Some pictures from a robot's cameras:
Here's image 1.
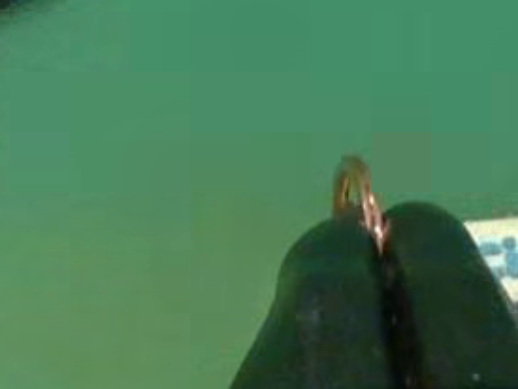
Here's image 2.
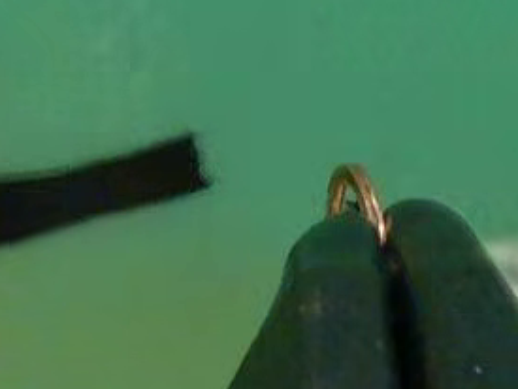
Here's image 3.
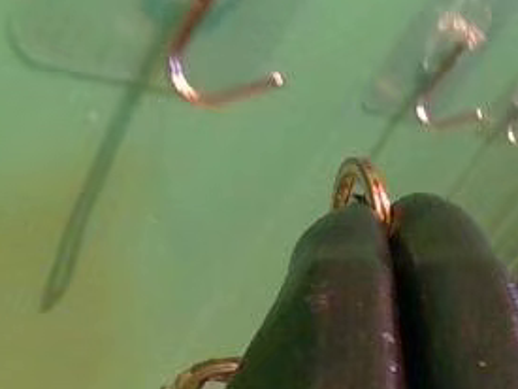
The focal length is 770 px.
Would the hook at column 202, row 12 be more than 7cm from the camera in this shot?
yes
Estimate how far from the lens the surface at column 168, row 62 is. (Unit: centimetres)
13.3
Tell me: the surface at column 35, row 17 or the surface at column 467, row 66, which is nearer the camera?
surface at column 35, row 17
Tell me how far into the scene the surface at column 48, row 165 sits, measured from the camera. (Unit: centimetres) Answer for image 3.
13.0
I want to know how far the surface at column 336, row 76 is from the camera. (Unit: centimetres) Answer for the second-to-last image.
17.3
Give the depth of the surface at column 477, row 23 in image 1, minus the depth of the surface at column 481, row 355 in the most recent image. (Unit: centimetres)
8.4
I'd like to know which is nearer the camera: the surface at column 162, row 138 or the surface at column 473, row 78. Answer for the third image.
surface at column 162, row 138
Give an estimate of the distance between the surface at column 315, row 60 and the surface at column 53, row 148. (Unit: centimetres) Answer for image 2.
5.9
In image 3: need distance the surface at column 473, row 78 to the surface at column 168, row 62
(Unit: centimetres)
13.4
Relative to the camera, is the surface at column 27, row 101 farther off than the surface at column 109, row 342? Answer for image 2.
no
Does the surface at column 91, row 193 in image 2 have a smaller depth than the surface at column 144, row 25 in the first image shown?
no
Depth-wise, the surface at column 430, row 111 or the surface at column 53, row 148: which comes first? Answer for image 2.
surface at column 53, row 148
